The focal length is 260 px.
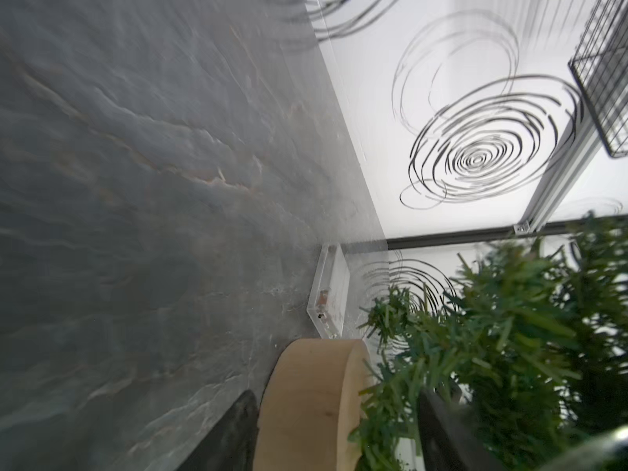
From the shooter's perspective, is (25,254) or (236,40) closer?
(25,254)

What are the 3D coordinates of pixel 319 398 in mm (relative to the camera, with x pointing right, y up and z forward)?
(4, -85, 146)

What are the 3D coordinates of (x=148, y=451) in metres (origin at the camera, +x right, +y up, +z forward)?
(-0.058, -0.071, 0.097)

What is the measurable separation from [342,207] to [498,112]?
34.2 cm

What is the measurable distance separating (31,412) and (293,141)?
21.0 centimetres

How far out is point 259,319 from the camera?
0.544ft

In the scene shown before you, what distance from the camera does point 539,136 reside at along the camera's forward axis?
474 millimetres

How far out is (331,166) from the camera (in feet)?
1.11

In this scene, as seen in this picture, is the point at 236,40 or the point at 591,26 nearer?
the point at 236,40

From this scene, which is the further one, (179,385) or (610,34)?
(610,34)

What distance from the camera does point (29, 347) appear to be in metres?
0.07

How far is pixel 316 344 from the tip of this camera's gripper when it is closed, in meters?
0.10

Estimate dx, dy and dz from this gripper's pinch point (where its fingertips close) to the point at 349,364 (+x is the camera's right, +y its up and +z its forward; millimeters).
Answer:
(14, -23, 65)

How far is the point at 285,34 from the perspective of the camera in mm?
242

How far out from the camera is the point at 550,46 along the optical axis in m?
0.35

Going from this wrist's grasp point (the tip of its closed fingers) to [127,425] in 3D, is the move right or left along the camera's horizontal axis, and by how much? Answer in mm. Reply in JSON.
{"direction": "left", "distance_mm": 70}

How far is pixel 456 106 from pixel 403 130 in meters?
0.10

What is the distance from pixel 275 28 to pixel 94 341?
239 millimetres

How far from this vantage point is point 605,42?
33.2cm

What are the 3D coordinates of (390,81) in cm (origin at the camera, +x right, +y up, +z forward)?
(12.5, 23.3, 42.0)

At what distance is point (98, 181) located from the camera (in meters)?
0.09

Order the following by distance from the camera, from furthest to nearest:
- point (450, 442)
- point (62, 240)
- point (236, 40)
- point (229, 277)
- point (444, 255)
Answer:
point (444, 255) > point (236, 40) > point (229, 277) > point (62, 240) > point (450, 442)

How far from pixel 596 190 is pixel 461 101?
1.486 ft

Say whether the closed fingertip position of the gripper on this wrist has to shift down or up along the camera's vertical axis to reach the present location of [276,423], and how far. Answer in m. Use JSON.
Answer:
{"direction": "down", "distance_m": 0.045}

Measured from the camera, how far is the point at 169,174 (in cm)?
11.7

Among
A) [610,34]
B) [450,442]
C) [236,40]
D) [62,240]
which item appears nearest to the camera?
[450,442]

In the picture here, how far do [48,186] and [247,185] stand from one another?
9.4cm
